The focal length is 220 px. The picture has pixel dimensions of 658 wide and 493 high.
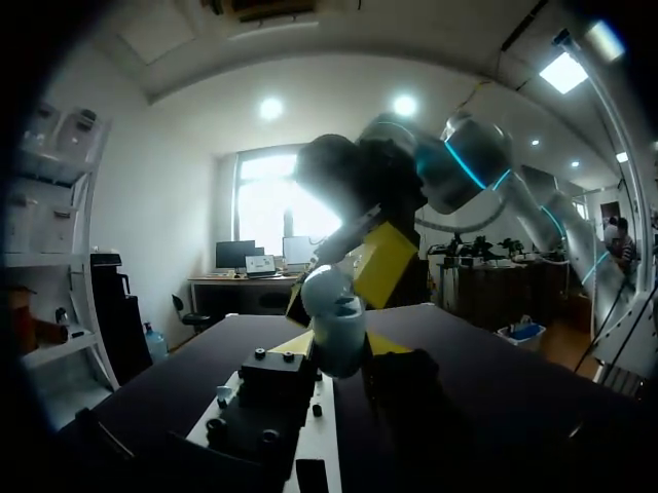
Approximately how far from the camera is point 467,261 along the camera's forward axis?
1773 mm

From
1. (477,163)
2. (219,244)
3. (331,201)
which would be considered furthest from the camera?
(219,244)

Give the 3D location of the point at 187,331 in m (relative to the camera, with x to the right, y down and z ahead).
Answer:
(-1.720, 0.913, 1.898)

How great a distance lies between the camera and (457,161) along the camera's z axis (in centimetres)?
25.1

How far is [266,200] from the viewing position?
2.821m

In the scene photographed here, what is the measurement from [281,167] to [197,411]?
119.38 inches

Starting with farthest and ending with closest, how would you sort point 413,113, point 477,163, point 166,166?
point 413,113 > point 166,166 > point 477,163

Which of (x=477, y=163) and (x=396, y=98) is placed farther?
(x=396, y=98)

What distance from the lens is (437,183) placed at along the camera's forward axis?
0.282 meters

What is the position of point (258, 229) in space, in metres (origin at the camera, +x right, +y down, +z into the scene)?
(-1.097, -0.295, 2.813)

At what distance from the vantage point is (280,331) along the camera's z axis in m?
0.513

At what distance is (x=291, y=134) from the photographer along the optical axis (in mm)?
2468

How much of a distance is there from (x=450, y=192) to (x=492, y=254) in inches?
78.31

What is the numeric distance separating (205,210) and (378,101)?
2.521m

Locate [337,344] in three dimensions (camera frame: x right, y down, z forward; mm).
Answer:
(0, 44, 95)

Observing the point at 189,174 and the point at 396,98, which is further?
the point at 189,174

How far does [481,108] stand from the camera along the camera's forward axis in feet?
5.541

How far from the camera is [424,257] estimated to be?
2781 mm

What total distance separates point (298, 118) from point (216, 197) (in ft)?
5.375

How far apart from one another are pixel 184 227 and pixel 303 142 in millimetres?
1914

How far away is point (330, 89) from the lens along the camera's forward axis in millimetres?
1704

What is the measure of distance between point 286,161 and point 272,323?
2.719 m

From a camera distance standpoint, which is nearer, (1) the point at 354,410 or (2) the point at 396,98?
(1) the point at 354,410
